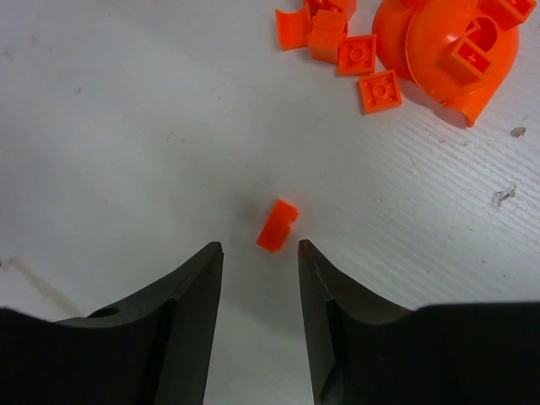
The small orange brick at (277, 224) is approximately 0.5 inches in width.
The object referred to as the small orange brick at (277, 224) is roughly 1.0 inches long.
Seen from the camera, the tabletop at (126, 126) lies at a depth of 6.9 inches.
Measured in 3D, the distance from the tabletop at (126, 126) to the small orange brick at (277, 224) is 3.8 inches.
